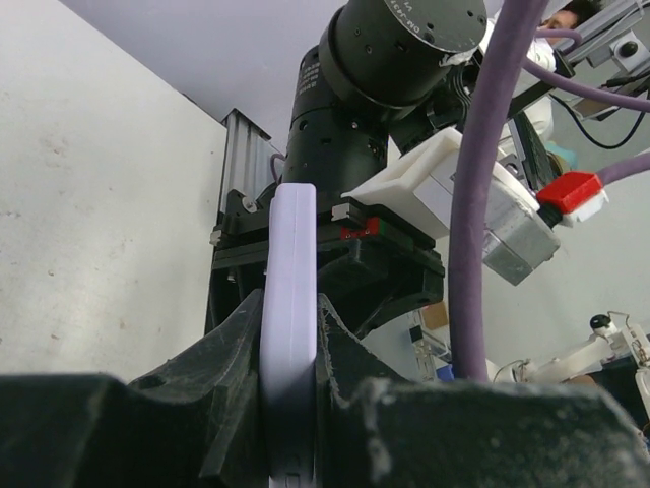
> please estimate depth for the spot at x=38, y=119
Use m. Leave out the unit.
0.467
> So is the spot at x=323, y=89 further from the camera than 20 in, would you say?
No
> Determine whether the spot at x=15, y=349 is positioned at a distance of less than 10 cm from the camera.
No
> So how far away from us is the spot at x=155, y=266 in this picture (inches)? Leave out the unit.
19.5
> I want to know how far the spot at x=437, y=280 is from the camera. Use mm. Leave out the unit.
208
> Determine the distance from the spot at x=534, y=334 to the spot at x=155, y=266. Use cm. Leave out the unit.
246.1
